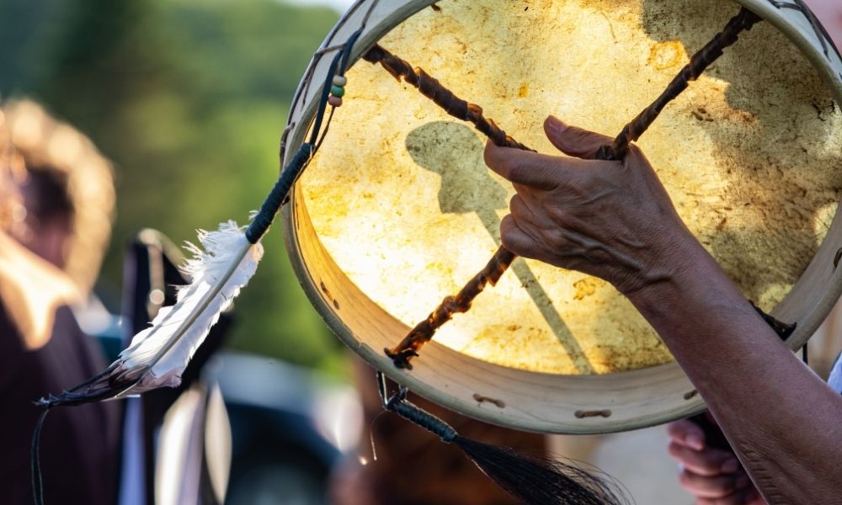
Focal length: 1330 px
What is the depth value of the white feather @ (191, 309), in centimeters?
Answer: Depth: 87.3 cm.
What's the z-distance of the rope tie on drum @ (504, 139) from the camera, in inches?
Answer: Somewhere near 35.7 in.
